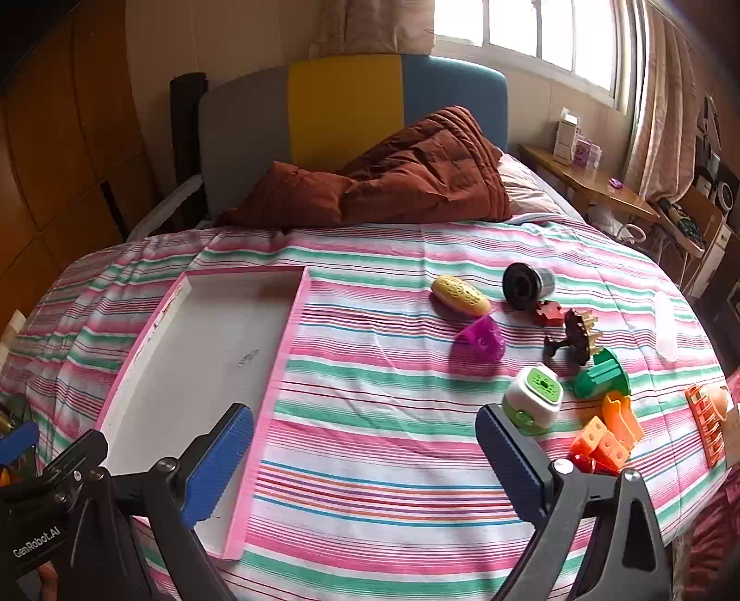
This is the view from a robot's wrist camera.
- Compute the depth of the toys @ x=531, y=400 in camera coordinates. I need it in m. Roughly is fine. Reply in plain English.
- The camera is separated from the toys @ x=531, y=400 by 0.19 meters.
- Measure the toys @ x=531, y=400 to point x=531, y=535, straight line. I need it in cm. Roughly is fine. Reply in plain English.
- The direct distance between the toys @ x=531, y=400 and point x=531, y=535 works out to 11 centimeters.
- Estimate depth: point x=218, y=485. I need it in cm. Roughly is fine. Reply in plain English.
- Measured from the camera, point x=218, y=485 is 7 centimeters away.
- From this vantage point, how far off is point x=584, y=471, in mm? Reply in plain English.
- Seen from the camera, point x=584, y=471 lies at a depth of 163 millimeters.
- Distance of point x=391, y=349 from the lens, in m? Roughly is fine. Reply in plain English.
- The distance from the camera to point x=391, y=349 is 0.28 meters.
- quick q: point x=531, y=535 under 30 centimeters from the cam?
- Yes.
